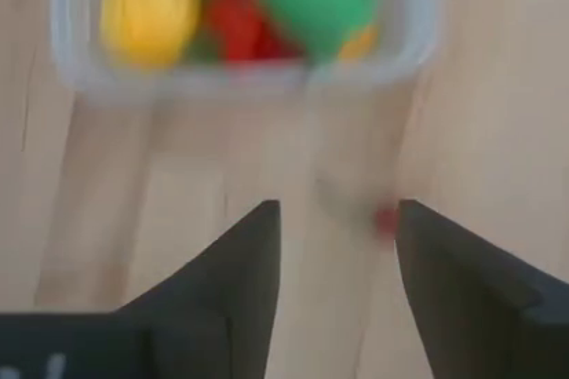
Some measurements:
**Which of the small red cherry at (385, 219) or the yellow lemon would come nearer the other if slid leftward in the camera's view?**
the small red cherry

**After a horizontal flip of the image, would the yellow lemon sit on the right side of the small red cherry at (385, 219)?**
yes

